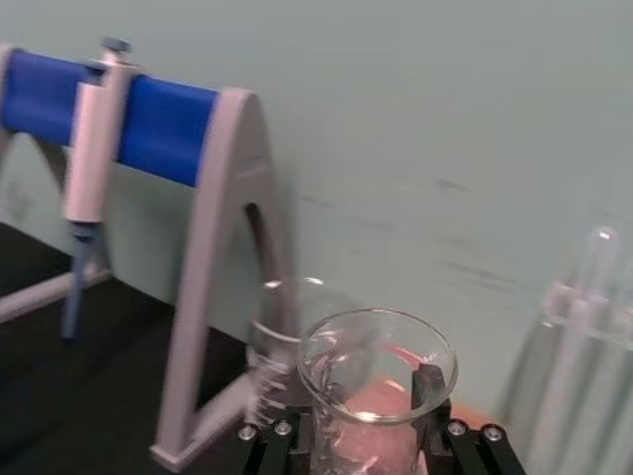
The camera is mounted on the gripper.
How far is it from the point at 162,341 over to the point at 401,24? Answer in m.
Around 0.381 metres.
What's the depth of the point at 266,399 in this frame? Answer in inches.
It's roughly 15.7 inches from the lens.
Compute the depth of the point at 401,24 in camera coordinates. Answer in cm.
Approximately 36.4 centimetres.
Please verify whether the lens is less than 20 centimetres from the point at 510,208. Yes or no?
no
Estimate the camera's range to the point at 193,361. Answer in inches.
Roughly 15.1 inches from the viewpoint.
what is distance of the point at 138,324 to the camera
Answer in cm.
Roughly 57.2 centimetres.
